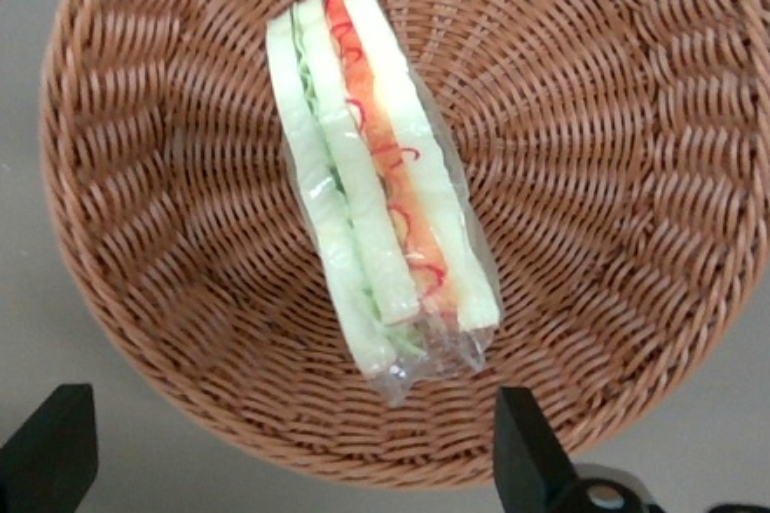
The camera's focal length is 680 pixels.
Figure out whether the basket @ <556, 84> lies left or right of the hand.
Right

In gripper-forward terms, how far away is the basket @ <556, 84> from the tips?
14.1 cm

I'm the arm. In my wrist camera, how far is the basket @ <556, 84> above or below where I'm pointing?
Up: 7.1 cm

